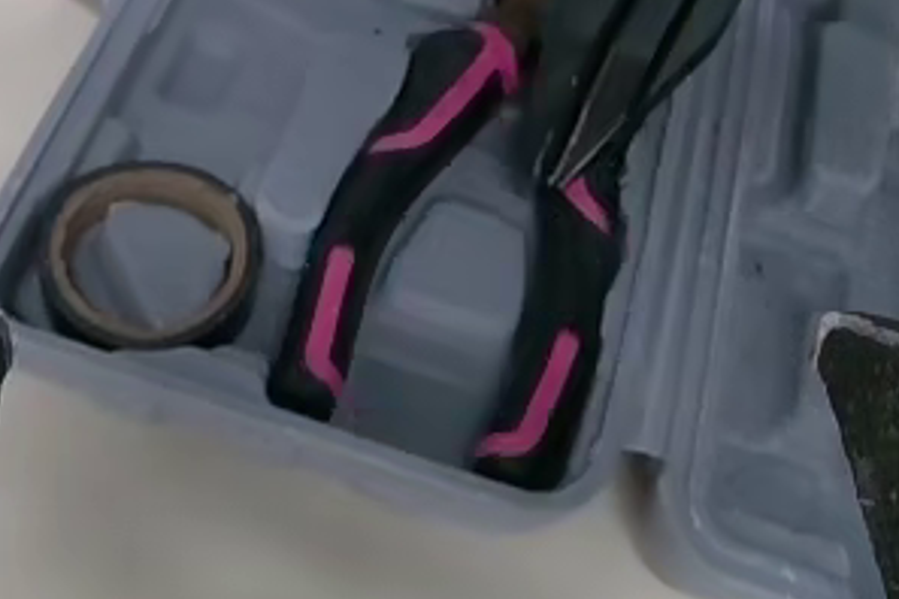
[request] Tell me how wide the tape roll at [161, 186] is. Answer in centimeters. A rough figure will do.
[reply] 4 centimeters wide.
